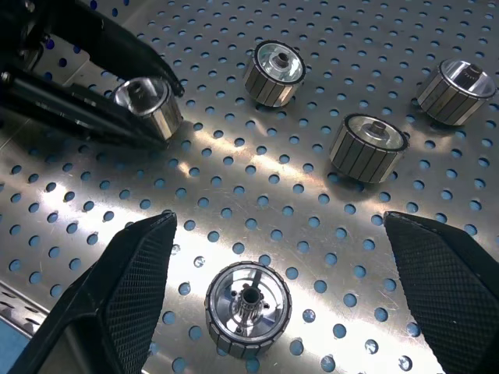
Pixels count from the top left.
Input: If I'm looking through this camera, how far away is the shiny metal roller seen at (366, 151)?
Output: 16.7 centimeters.
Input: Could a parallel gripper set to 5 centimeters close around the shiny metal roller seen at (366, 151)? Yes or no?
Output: Yes.
